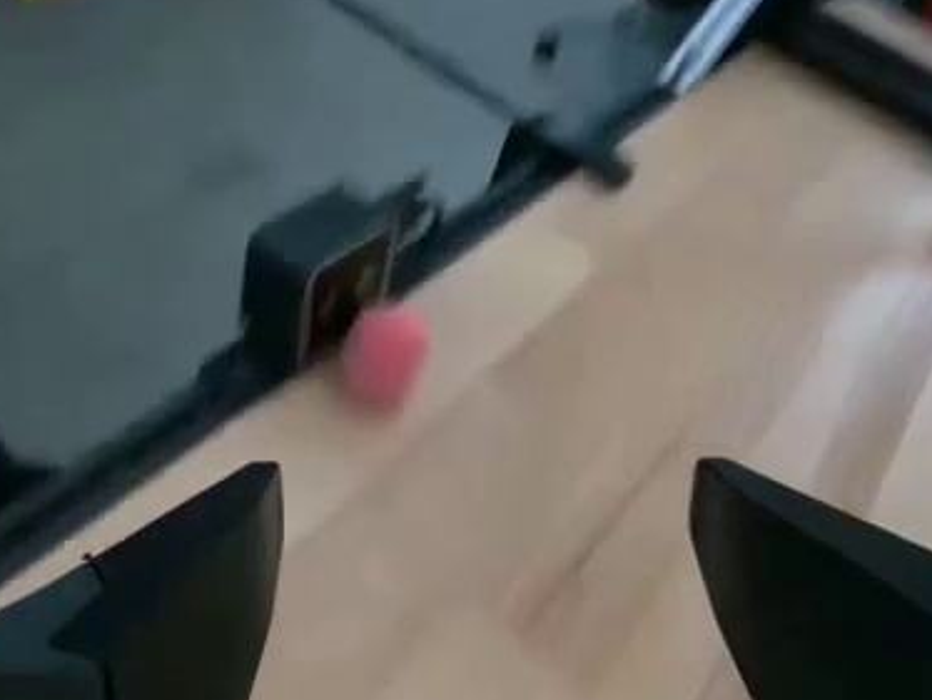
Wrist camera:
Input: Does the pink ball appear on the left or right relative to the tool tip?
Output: From what I can see, left.
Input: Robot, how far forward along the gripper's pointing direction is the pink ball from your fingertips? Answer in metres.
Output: Close to 0.157 metres.
